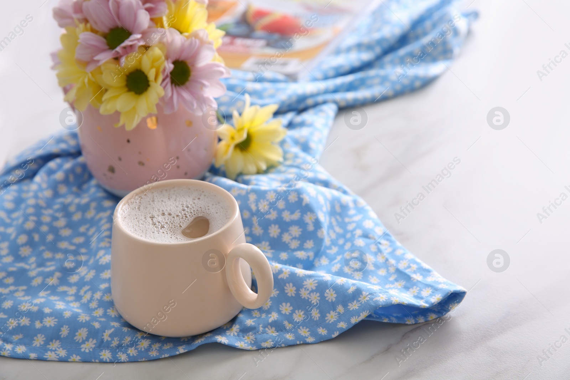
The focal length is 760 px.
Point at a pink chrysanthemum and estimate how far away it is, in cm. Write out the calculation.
Position in the image: (191, 73)
Opposite edges: (177, 31), (195, 110)
Size in the image = √((195 - 177)² + (110 - 31)²) = 81 px
Actual size ≈ 6.5 cm
Distance from the camera = focal length · actual size / size in the image = 760 · 6.5 / 81 = 61.0 cm
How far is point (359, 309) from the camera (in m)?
0.538
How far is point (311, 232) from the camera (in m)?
0.618
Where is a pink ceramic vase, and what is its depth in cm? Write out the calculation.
Position in the image: (146, 148)
Opposite edges: (82, 150), (215, 145)
Size in the image = √((215 - 82)² + (150 - 145)²) = 133 px
Actual size ≈ 11.1 cm
Distance from the camera = focal length · actual size / size in the image = 760 · 11.1 / 133 = 63.4 cm
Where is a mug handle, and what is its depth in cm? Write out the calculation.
Position in the image: (257, 269)
Opposite edges: (241, 243), (257, 307)
Size in the image = √((257 - 241)² + (307 - 243)²) = 66 px
Actual size ≈ 4.5 cm
Distance from the camera = focal length · actual size / size in the image = 760 · 4.5 / 66 = 51.8 cm
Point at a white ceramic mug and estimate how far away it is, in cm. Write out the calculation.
Position in the image: (186, 274)
Opposite edges: (111, 279), (270, 269)
Size in the image = √((270 - 111)² + (279 - 269)²) = 159 px
Actual size ≈ 11.0 cm
Distance from the camera = focal length · actual size / size in the image = 760 · 11.0 / 159 = 52.6 cm
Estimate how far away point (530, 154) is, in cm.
73.0
